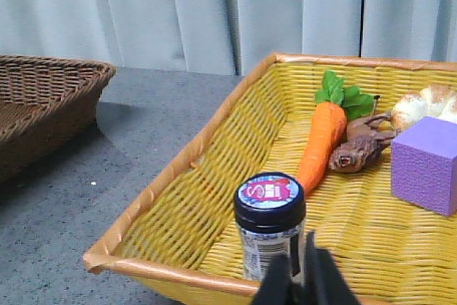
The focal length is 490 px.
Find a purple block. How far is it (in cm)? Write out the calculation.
Location: (437, 154)
Endpoints: (425, 207), (446, 121)
Size in pixels = √((446 - 425)² + (207 - 121)²) = 89 px
True size ≈ 8.0 cm
Distance from the camera = focal length · true size / size in pixels = 490 · 8.0 / 89 = 44.0 cm
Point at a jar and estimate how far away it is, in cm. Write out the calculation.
Location: (270, 207)
Endpoints: (238, 226), (303, 226)
Size in pixels = 303 - 238 = 65 px
True size ≈ 4.3 cm
Distance from the camera = focal length · true size / size in pixels = 490 · 4.3 / 65 = 32.4 cm
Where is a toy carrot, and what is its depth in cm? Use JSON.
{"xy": [341, 105], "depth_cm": 56.3}
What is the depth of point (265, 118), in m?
0.553
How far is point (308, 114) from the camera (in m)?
0.604
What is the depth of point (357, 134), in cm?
50.6
